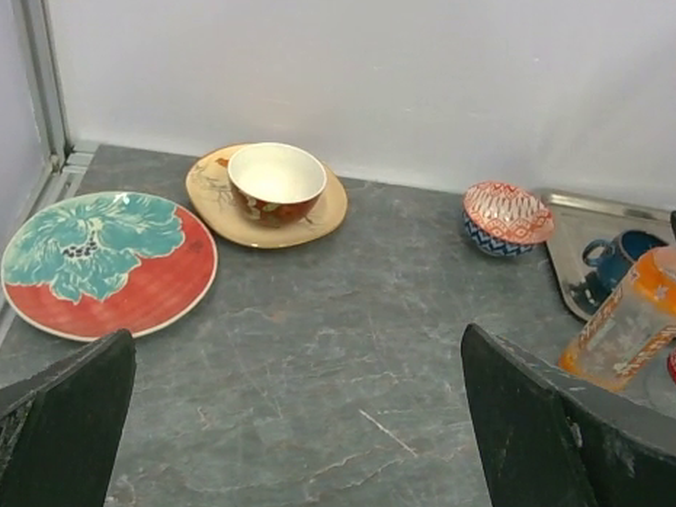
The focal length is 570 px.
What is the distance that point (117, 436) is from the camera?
0.432 ft

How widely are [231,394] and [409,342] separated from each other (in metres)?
0.201

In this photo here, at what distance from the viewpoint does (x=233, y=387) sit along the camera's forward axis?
0.534 metres

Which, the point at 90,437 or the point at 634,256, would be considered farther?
the point at 634,256

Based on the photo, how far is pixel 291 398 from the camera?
1.764 ft

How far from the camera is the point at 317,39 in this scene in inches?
27.70

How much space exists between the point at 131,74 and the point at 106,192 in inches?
6.71

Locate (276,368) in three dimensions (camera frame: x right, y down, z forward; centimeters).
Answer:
(-6.1, 11.4, 55.9)

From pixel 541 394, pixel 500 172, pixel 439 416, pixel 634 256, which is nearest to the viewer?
pixel 541 394

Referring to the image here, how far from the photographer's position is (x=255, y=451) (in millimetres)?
493

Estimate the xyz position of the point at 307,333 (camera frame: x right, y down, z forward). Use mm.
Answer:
(-33, 85, 598)

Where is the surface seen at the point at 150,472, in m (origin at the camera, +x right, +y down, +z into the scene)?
(-0.157, 0.184, 0.460)

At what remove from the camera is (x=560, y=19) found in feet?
2.294

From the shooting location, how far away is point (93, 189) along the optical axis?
0.697 m

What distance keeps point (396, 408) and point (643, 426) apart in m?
0.482

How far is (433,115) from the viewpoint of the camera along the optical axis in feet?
2.556

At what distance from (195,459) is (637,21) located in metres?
0.698

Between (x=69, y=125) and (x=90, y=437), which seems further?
(x=69, y=125)

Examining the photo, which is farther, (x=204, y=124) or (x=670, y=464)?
(x=204, y=124)

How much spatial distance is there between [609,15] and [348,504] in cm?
62.7

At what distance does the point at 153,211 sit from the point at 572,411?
62.1 centimetres

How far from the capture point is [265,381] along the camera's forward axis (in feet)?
1.793

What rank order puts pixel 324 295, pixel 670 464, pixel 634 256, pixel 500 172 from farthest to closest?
pixel 500 172, pixel 634 256, pixel 324 295, pixel 670 464
